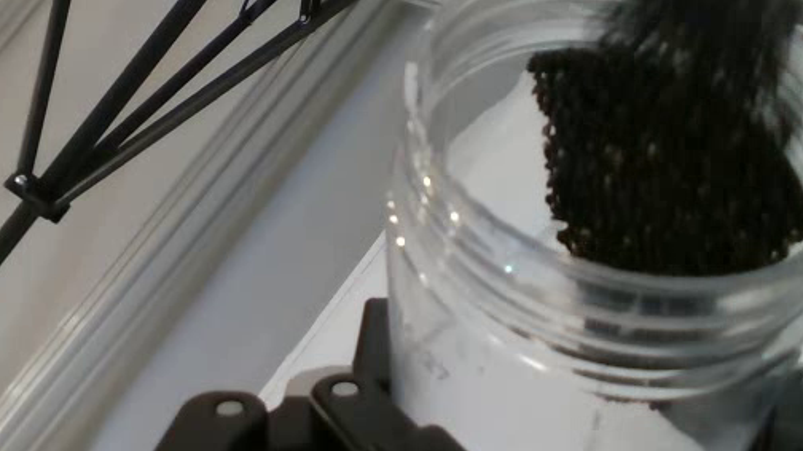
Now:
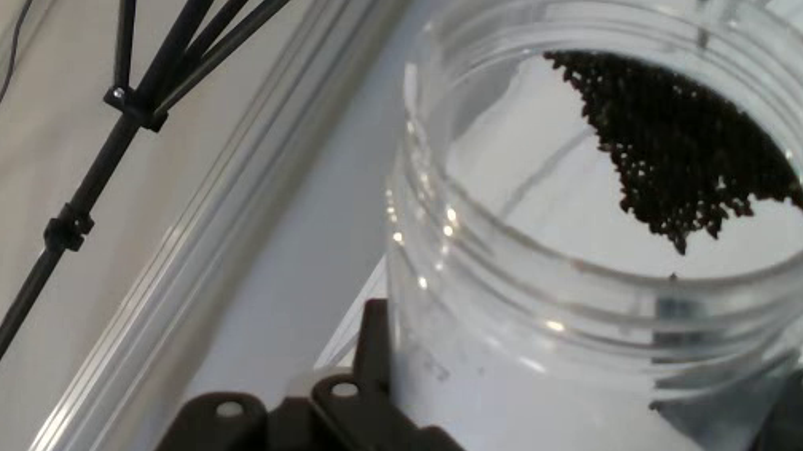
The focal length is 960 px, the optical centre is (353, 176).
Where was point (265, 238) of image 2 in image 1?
[158, 340]
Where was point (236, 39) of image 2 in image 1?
[148, 138]
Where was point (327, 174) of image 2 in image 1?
[228, 281]
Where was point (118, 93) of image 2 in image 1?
[20, 179]
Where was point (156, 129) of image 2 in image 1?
[56, 220]
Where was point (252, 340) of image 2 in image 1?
[131, 447]
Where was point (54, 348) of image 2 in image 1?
out of view
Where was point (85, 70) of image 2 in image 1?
[0, 150]
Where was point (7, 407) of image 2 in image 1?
out of view
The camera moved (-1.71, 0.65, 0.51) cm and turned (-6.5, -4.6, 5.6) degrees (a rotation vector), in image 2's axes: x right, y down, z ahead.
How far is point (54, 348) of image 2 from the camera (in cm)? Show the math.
In image 1: out of view, so can't triangulate
Estimated depth ≈ 162.6 cm
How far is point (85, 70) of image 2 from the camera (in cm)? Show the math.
In image 1: (0, 150)
Lens distortion: small
With the camera's turn undone = (0, 150) rotated by (6.5, 4.6, -5.6) degrees = (77, 73)
Disparity in x = 77 - 85 = -8 px, too small to triangulate
Estimated depth ≈ 232.9 cm
